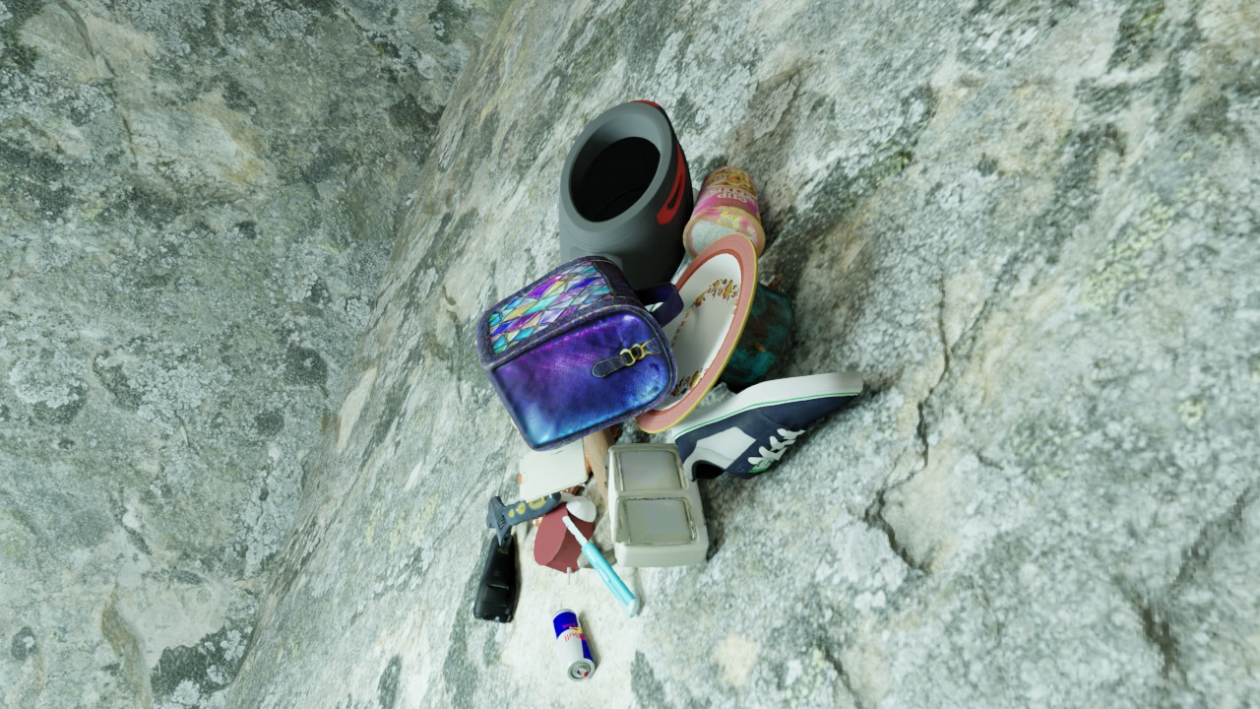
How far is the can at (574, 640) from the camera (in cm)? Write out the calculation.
Endpoints: (559, 610), (584, 679)
Real size ≈ 8.5 cm
Apparent size = √((584 - 559)² + (679 - 610)²) = 73 px
Focal length ≈ 900 px
Distance from the camera = focal length × real size / apparent size = 900 × 8.5 / 73 = 104.8 cm
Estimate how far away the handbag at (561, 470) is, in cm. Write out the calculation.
Endpoints: (518, 465), (605, 465)
Real size ≈ 12.0 cm
Apparent size = 605 - 518 = 87 px
Distance from the camera = focal length × real size / apparent size = 900 × 12.0 / 87 = 124.1 cm
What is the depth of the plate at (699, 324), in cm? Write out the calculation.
Endpoints: (731, 234), (675, 425)
Real size ≈ 20.9 cm
Apparent size = √((731 - 675)² + (425 - 234)²) = 199 px
Distance from the camera = focal length × real size / apparent size = 900 × 20.9 / 199 = 94.5 cm
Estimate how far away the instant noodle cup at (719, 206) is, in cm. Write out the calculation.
Endpoints: (742, 169), (691, 258)
Real size ≈ 12.5 cm
Apparent size = √((742 - 691)² + (258 - 169)²) = 103 px
Distance from the camera = focal length × real size / apparent size = 900 × 12.5 / 103 = 109.2 cm
